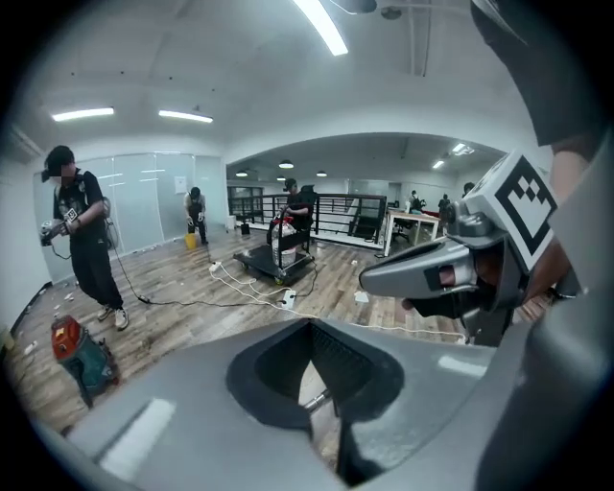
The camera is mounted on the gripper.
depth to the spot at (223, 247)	2.54 m
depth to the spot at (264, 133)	3.04 m
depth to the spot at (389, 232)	2.12 m
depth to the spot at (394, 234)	3.29 m
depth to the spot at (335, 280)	1.57 m
